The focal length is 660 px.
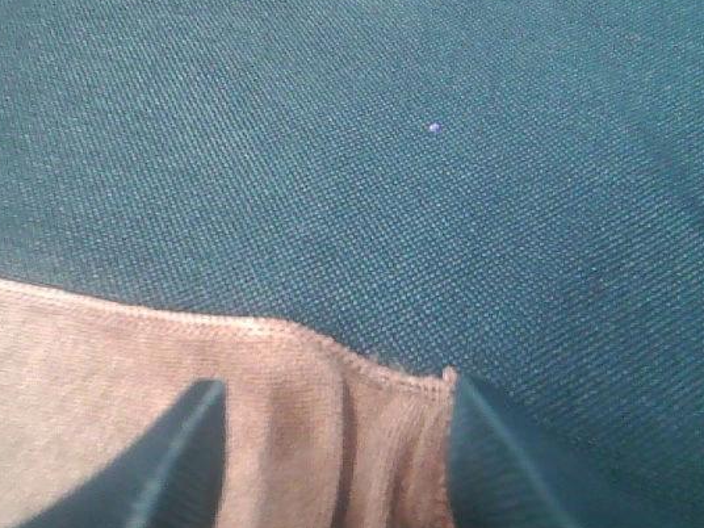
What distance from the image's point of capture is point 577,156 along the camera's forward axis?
0.705 feet

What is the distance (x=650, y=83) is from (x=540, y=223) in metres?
0.073

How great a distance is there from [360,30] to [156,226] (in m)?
0.109

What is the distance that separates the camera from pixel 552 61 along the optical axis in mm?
238

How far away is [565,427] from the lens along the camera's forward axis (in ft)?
0.557

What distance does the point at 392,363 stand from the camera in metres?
0.180

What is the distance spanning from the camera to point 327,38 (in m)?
0.246

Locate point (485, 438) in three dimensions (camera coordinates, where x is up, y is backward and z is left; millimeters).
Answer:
(-26, -99, -20)

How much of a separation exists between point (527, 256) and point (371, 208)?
0.164 feet

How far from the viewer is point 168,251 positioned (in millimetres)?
200

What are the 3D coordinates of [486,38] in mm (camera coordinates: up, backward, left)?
(83, -244, -50)

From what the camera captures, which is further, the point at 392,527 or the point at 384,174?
the point at 384,174

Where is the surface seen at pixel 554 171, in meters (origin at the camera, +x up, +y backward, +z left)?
(0.030, -0.212, -0.065)

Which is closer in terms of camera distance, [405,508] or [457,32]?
[405,508]

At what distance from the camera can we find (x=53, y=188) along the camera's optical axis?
21.3 centimetres

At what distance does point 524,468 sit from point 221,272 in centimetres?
12.8

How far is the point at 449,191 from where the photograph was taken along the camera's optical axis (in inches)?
8.31

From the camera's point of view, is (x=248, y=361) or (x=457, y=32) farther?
(x=457, y=32)

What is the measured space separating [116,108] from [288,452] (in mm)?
137

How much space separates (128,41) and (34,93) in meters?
0.039

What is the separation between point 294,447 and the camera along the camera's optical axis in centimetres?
16.7
